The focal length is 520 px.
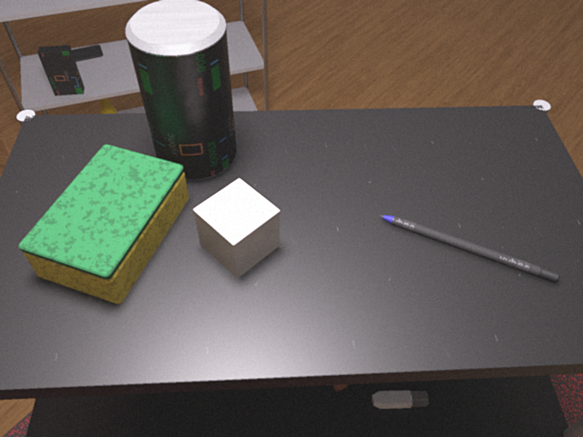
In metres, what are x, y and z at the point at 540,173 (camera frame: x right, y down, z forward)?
(0.206, -0.037, 0.433)

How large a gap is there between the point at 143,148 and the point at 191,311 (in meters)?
0.165

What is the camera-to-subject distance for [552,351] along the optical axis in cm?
33.3

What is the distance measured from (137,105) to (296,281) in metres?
2.053

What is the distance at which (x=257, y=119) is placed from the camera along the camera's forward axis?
0.470 metres

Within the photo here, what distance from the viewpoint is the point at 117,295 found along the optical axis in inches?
13.37

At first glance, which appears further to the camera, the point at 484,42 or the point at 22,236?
the point at 484,42

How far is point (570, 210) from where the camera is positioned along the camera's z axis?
409 millimetres

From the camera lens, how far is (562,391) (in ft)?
2.730

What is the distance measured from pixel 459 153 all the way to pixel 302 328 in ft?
0.706

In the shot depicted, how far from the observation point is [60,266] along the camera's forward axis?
13.12 inches

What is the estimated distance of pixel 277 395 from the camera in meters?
0.476

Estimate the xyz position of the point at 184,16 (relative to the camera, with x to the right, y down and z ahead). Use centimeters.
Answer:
(-7.1, -13.5, 34.9)

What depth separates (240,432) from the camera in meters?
0.454

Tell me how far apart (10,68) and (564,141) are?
2438 mm

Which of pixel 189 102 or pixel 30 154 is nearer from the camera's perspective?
pixel 189 102

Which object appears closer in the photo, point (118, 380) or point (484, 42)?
point (118, 380)
